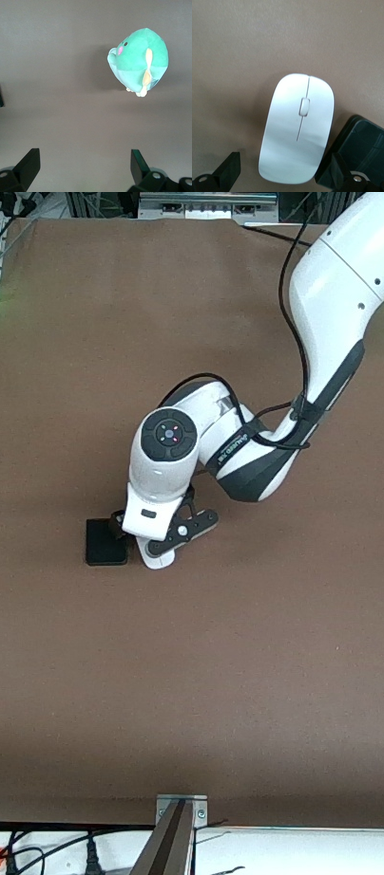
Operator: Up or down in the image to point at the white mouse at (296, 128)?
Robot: up
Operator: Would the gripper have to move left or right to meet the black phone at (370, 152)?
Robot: right
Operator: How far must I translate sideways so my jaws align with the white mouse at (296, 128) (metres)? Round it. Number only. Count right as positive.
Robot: 0.01
